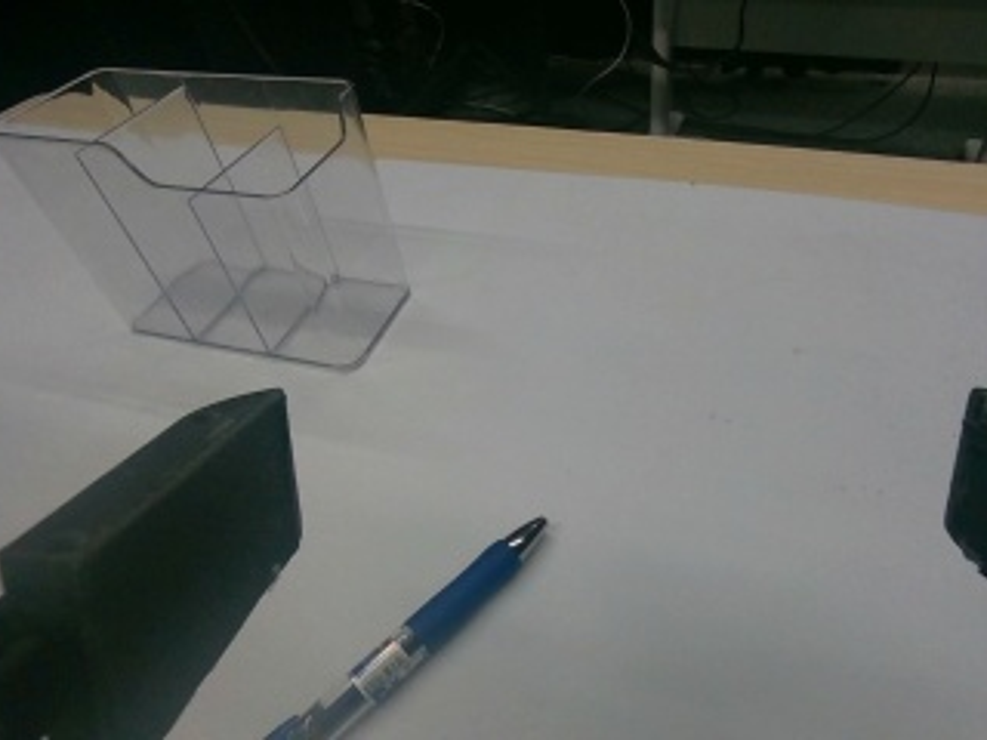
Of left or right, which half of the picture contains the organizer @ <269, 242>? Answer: left
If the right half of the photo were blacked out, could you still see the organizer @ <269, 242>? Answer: yes
